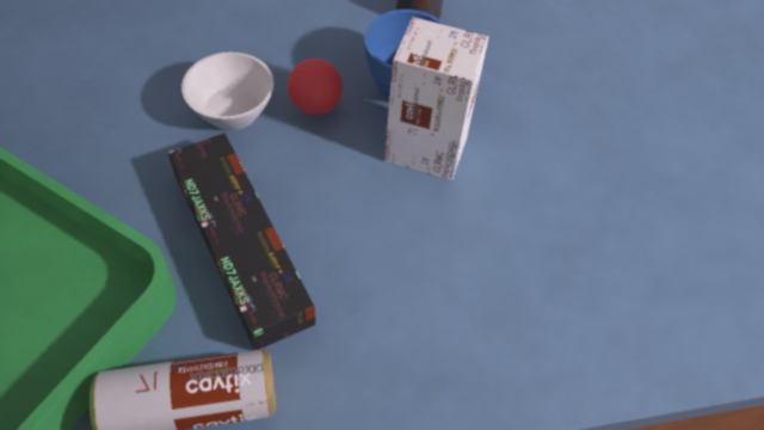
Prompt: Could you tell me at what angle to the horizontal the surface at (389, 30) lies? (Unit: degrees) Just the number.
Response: 81

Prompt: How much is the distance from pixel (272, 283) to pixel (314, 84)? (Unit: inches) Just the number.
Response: 8.6

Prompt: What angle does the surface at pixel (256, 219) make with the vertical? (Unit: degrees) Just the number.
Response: 90

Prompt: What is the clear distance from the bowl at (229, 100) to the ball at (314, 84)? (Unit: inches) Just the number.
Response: 0.6

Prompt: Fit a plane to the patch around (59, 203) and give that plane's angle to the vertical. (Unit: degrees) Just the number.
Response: 1

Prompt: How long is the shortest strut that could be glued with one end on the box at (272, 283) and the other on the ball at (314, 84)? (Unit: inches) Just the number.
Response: 3.2

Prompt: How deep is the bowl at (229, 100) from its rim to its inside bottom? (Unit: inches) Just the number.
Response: 1.3

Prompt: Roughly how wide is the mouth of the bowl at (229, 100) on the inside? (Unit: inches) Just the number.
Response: 3.3

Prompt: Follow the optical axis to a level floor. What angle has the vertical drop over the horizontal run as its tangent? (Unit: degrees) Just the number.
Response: 56

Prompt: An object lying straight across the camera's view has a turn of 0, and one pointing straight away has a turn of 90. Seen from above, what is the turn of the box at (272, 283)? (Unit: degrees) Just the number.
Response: 63

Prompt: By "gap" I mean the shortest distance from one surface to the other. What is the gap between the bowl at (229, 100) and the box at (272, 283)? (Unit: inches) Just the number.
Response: 0.6

